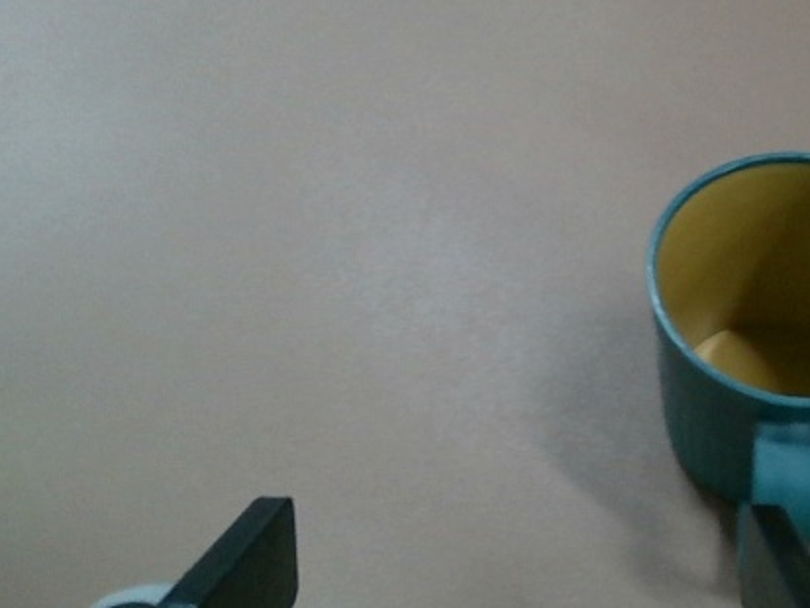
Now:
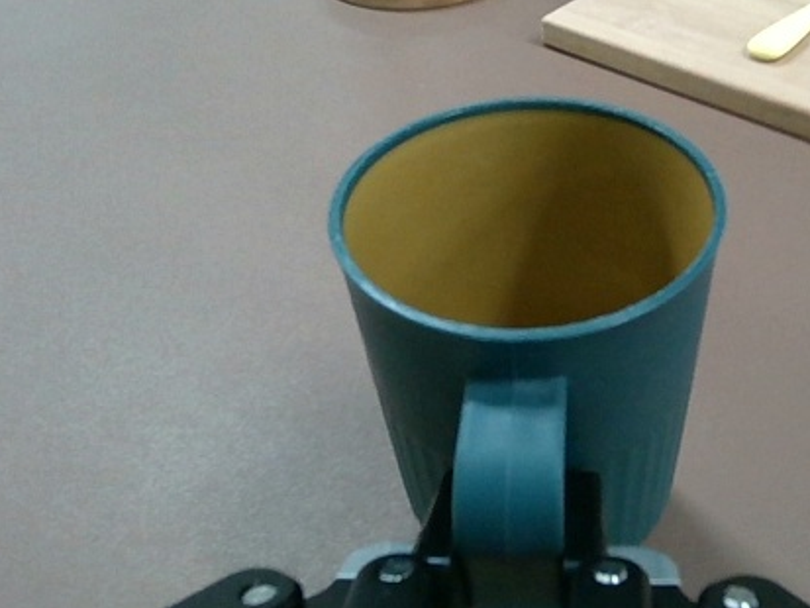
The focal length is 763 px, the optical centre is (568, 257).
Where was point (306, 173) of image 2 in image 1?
[583, 85]
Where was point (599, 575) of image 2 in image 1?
on the gripper
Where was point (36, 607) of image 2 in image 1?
[439, 458]
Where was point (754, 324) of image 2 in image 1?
out of view
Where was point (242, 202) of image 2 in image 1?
[531, 115]
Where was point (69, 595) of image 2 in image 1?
[460, 452]
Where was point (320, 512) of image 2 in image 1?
[638, 405]
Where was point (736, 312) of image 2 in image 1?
out of view
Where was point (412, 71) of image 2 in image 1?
out of view
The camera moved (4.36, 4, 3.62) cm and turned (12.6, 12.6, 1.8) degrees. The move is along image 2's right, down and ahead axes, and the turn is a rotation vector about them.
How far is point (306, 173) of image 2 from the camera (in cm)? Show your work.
In image 1: (583, 85)
Lens distortion: small
With the camera's turn undone = (583, 85) rotated by (-12.6, -12.6, -1.8) degrees = (411, 257)
Disparity in x = 411 - 306 = 105 px
Pixels from centre = 411 - 568 = -157 px
Depth = (focal length * move right - pixels from centre * move ahead) / disparity = (763 * 4.36 - (-157) * 3.62) / 105 = (3326.68 - (-568.34)) / 105 = 3895.02 / 105 = 37.1 cm
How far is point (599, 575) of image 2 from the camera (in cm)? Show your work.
In image 1: it moves with the camera, so can't triangulate
Depth by eye: about 11.7 cm
